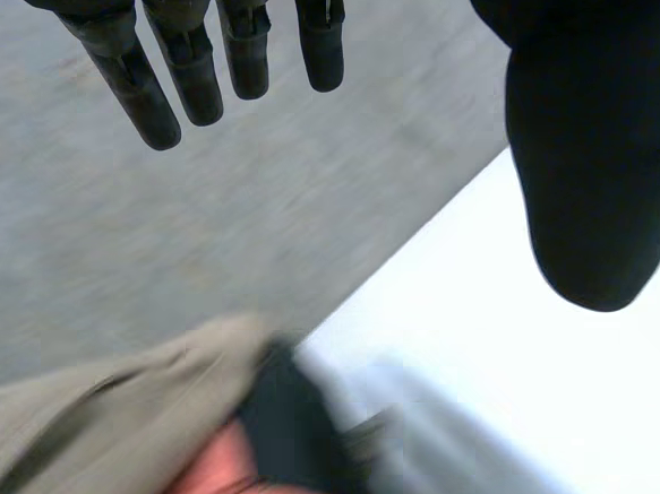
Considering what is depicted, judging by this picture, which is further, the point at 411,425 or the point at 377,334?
the point at 377,334

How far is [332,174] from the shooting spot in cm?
57.4

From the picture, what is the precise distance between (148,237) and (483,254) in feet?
1.217

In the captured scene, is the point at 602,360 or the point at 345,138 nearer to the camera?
the point at 602,360

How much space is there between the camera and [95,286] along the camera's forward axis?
50.5cm

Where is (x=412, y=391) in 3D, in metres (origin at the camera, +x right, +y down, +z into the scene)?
(0.062, 0.110, 0.336)

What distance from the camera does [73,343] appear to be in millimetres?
503

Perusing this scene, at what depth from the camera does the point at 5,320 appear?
18.97 inches

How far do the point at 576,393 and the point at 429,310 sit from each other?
181 millimetres

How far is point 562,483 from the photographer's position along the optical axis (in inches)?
8.27

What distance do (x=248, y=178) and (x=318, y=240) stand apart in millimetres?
118

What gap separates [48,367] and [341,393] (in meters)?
0.341

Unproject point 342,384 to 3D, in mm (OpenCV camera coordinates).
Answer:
(12, 129, 415)

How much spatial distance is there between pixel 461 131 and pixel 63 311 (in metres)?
0.552

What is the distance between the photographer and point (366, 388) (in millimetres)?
382

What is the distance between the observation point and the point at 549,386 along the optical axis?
25.6 cm

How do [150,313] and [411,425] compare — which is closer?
[411,425]

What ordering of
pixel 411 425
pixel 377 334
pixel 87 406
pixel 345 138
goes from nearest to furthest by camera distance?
pixel 87 406 → pixel 411 425 → pixel 377 334 → pixel 345 138

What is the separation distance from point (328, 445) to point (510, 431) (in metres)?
0.106

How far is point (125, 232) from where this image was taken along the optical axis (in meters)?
0.509

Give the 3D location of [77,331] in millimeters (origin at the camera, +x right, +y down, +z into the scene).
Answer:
(-287, 97, 503)

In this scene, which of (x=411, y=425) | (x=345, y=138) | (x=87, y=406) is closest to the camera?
(x=87, y=406)

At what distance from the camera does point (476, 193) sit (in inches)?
22.69
